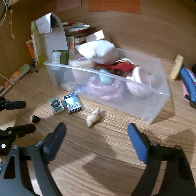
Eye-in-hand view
Query: Are the camera and the blue box at (72,102) separated by more than 30 centimetres?
1) No 2) Yes
Result: 1
Query: In terms of distance from the camera, does pixel (83,94) exceed the small green-and-white box at (55,105)?
1) No 2) Yes
Result: 2
Query: Checking: how far is the pale seashell at (93,117) from my camera right now?
1) 67 centimetres 2) 7 centimetres 3) 15 centimetres 4) 32 centimetres
Result: 3
Query: What's the distance between the blue box at (72,102) and pixel (108,133)?
1) 9 centimetres 2) 4 centimetres
Result: 1
